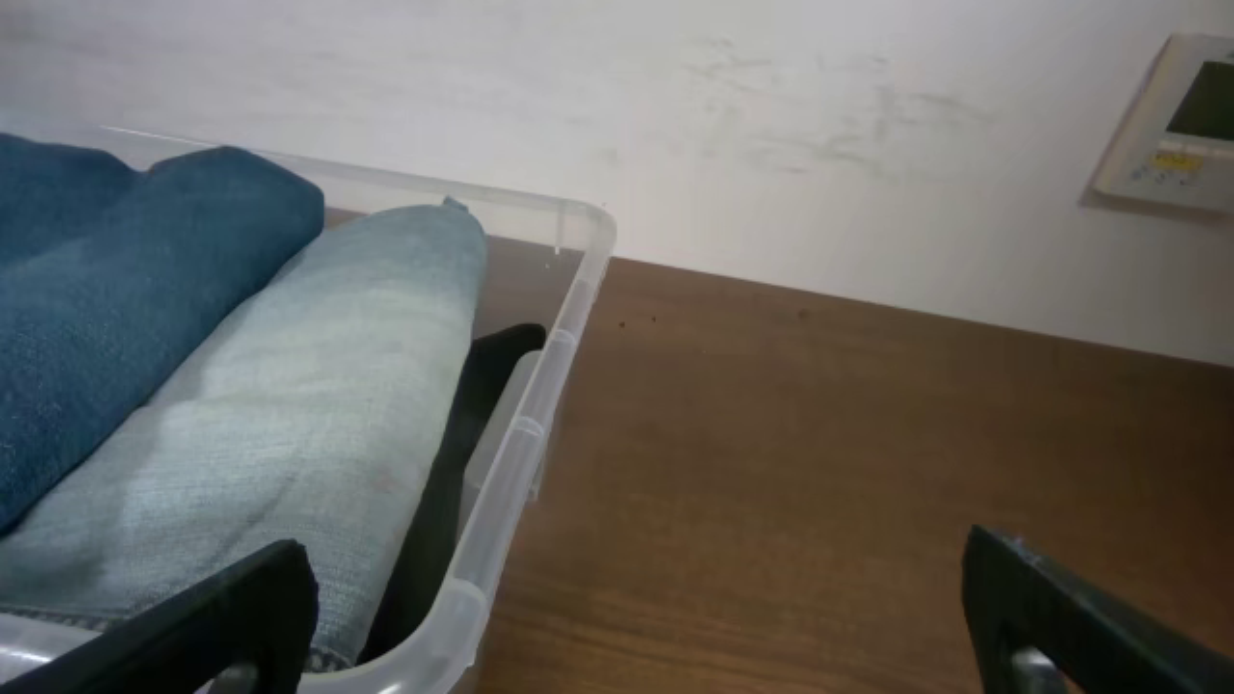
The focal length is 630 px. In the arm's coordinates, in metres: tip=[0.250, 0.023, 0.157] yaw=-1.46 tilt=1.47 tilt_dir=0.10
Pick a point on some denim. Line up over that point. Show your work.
Denim: at (139, 249)
Spot straight below the gripper: below the image
Offset right in the image ≈ -0.183 m
Offset up in the image ≈ 0.164 m
Image right, in the arm's axes = (cos(yaw), sin(yaw)) = (cos(-1.46), sin(-1.46)) = (0.111, -0.994)
Image up, in the arm's axes = (-sin(yaw), cos(yaw)) = (0.994, 0.111)
Move = offset right × image right + offset up × image up = -0.183 × (0.111, -0.994) + 0.164 × (0.994, 0.111) = (0.143, 0.200) m
Target = tip + move = (0.250, 0.023) + (0.143, 0.200) = (0.393, 0.223) m
Length of the move = √(0.143² + 0.200²) = 0.246 m
Lined up before the move (within 0.02 m)? 0.246 ≥ 0.02, so no
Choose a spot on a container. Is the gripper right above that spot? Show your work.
Container: at (550, 234)
Spot straight below the gripper: below the image
Offset right in the image ≈ -0.028 m
Offset up in the image ≈ 0.262 m
Image right, in the arm's axes = (cos(yaw), sin(yaw)) = (cos(-1.46), sin(-1.46)) = (0.111, -0.994)
Image up, in the arm's axes = (-sin(yaw), cos(yaw)) = (0.994, 0.111)
Move = offset right × image right + offset up × image up = -0.028 × (0.111, -0.994) + 0.262 × (0.994, 0.111) = (0.257, 0.057) m
Target = tip + move = (0.250, 0.023) + (0.257, 0.057) = (0.507, 0.080) m
Length of the move = √(0.257² + 0.057²) = 0.263 m
Lined up (within 0.02 m)? 0.263 ≥ 0.02, so no
